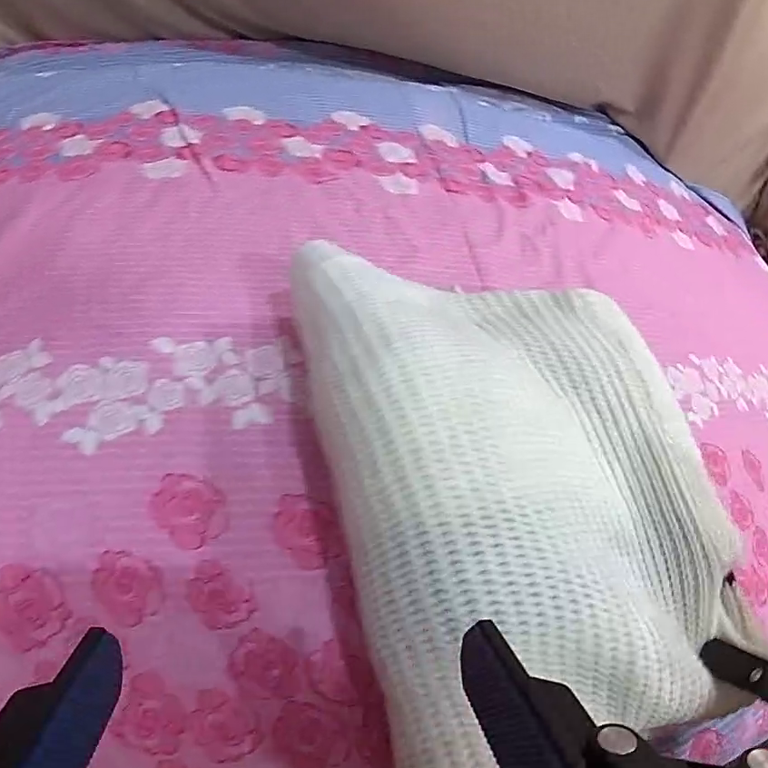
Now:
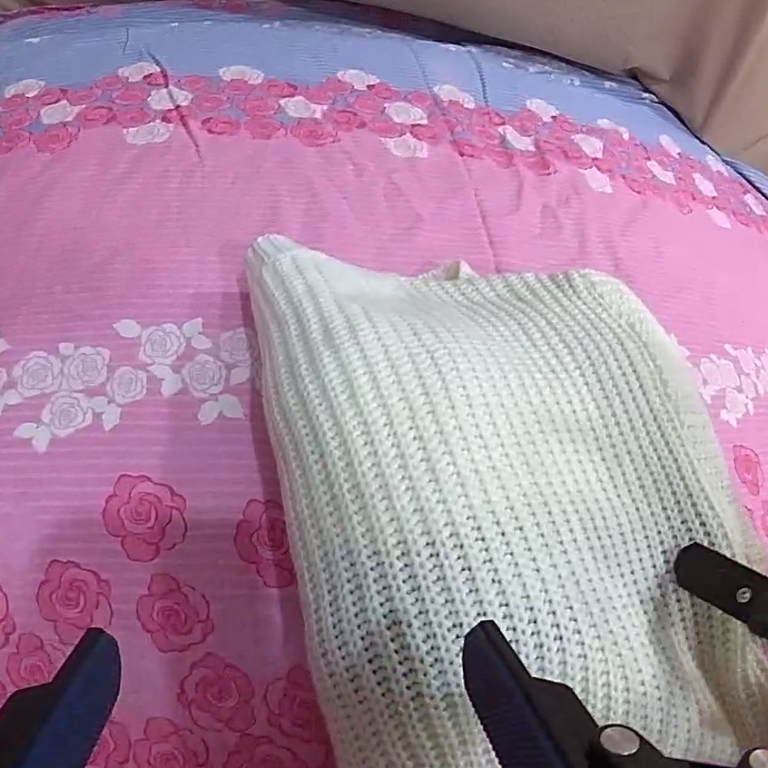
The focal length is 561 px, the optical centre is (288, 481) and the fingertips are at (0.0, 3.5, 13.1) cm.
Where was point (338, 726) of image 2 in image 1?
[392, 682]
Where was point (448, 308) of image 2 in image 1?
[465, 320]
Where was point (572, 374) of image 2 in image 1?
[566, 381]
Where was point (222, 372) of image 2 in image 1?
[252, 384]
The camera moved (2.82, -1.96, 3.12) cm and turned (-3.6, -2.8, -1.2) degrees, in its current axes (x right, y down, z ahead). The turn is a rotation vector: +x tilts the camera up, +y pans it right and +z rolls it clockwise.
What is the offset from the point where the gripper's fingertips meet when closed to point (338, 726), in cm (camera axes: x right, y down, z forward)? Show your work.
In image 1: (392, 682)
Lens distortion: too large to triangulate
Depth by eye ≈ 17.2 cm
Right of the camera ≈ 1.6 cm
Down from the camera ≈ 8.1 cm
Offset = (right, down, depth) − fingertips = (1.6, 8.1, 17.2) − (0.0, 3.5, 13.1) = (1.6, 4.6, 4.1) cm
Between the fingers? no
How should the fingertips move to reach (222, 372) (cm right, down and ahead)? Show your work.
In image 1: (252, 384)
Lens distortion: small
Without the rotation = (252, 384) rotated by (3.6, 2.8, 1.2) degrees = (282, 347)
Disparity in x = 282 − 222 = 60 px
Pixels from centre = 282 − 288 = -6 px
Depth = (focal length × move right − pixels from centre × move ahead) ÷ disparity = (561 × 2.82 − (-6) × 3.12) ÷ 60 = (1582.02 − (-18.72)) ÷ 60 = 1600.74 ÷ 60 = 26.7 cm
Right of the camera = (x − centre x) × depth ÷ focal length = (222 − 288) × 26.7 ÷ 561 = -3.1 cm
Down from the camera = (y − centre y) × depth ÷ focal length = (372 − 481) × 26.7 ÷ 561 = -5.2 cm
Offset = (right, down, depth) − fingertips = (-3.1, -5.2, 26.7) − (0.0, 3.5, 13.1) = (-3.1, -8.7, 13.6) cm
Between the fingers? no
